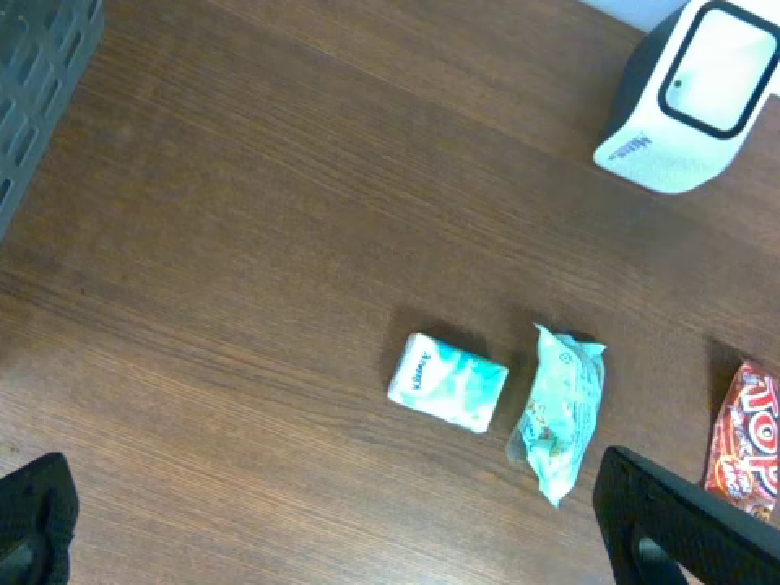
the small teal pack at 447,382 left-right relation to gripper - Right
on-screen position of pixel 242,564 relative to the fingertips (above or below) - Below
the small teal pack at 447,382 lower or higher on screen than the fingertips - Higher
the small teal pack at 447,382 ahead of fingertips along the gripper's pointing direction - 24.6 cm
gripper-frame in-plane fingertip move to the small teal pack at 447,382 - 7.9 cm to the right and 15.5 cm down
